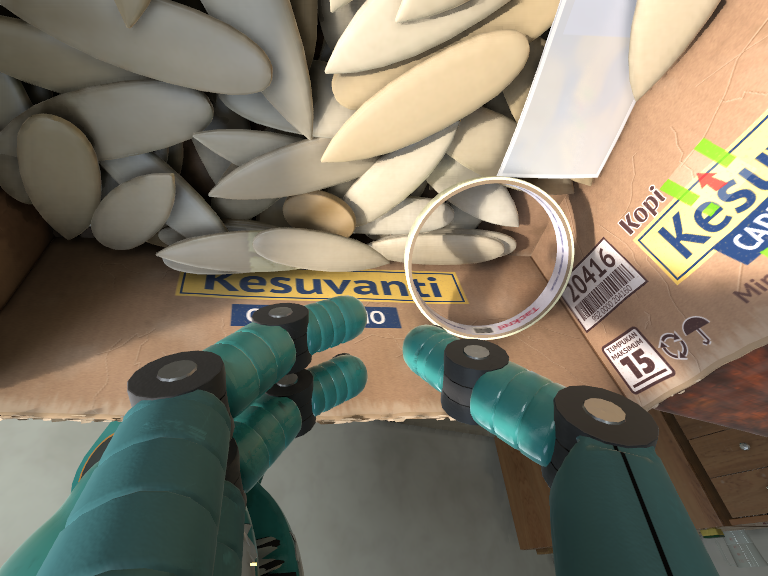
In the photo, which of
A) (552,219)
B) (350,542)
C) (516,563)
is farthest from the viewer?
(516,563)

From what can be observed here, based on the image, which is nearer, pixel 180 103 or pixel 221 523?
pixel 221 523

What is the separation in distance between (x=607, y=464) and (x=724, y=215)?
123mm

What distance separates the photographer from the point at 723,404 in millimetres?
477

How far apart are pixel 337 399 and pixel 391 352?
0.07m

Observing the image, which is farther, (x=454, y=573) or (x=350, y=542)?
(x=454, y=573)

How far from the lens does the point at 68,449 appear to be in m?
1.69

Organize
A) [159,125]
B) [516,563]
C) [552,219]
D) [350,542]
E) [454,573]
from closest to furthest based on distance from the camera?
1. [159,125]
2. [552,219]
3. [350,542]
4. [454,573]
5. [516,563]

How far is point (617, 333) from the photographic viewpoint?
0.18 m

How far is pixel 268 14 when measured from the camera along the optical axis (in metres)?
0.11

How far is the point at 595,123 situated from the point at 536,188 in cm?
3.4

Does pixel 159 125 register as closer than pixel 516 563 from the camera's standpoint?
Yes

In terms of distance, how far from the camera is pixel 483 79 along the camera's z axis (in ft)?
0.42

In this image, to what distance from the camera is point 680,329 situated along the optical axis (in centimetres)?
15.3

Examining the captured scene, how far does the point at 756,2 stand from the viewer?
0.11 meters

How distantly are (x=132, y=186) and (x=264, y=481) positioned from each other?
7.401ft

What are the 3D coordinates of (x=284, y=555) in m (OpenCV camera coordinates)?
(-0.148, 0.399, 0.527)

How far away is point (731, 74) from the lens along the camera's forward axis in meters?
0.12

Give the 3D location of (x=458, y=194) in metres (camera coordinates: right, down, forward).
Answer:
(0.038, -0.047, 0.179)

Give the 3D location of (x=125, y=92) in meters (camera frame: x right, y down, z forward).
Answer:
(-0.096, -0.072, 0.131)

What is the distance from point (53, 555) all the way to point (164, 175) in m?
0.14

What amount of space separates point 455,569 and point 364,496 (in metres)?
0.75

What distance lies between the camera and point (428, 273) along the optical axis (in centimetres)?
21.4
